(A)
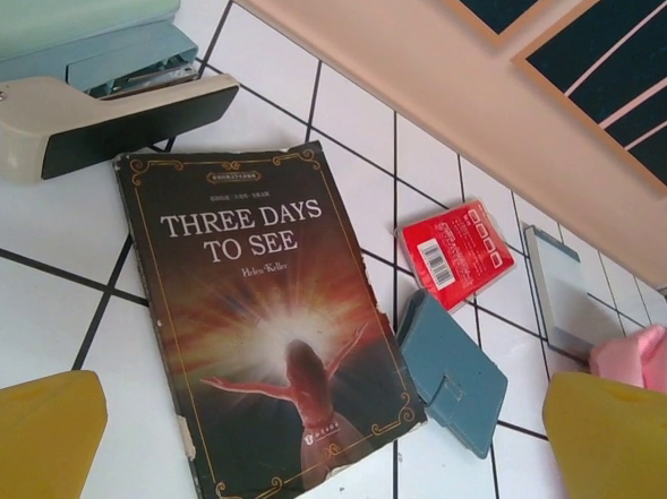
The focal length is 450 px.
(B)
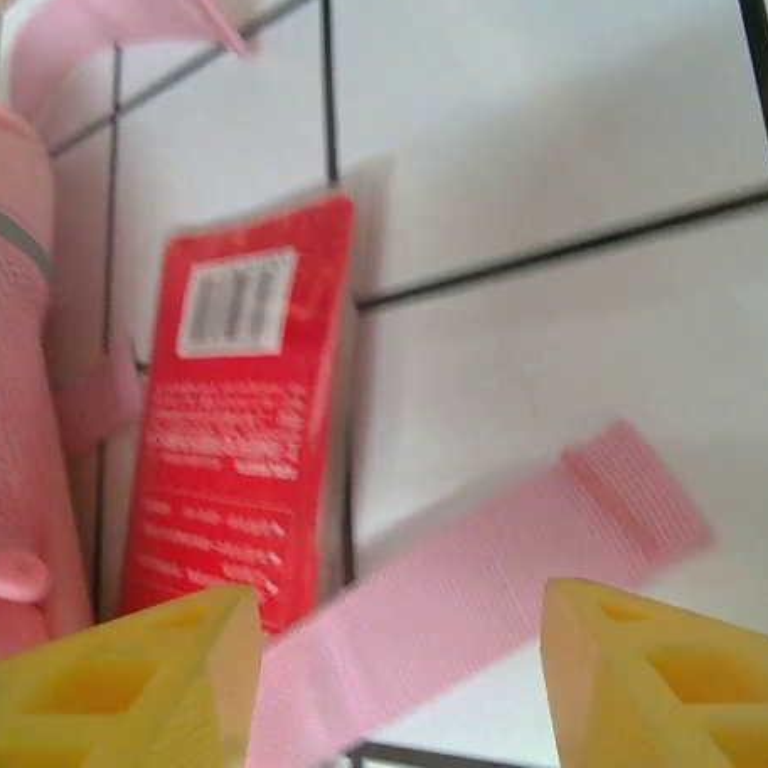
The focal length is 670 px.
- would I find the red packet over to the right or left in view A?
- right
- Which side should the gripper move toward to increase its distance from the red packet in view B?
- right
